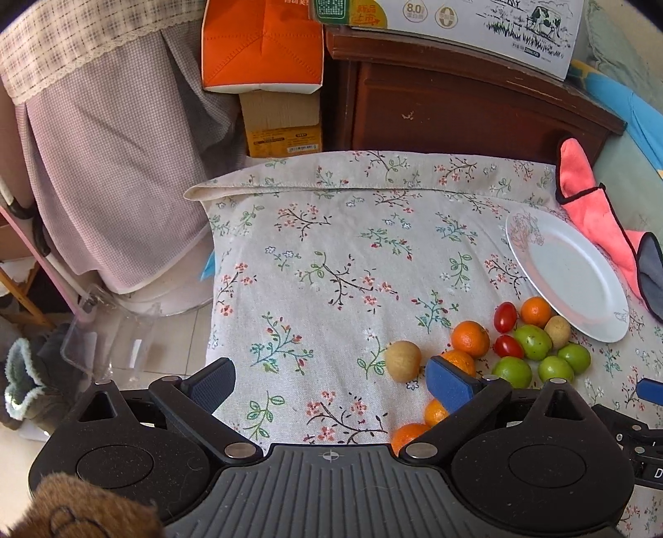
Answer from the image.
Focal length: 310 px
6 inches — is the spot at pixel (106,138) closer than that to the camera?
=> no
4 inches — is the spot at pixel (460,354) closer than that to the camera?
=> no
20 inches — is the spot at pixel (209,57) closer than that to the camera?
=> yes
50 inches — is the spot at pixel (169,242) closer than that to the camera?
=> yes
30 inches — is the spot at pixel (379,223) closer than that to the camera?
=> yes
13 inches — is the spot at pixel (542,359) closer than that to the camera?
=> yes
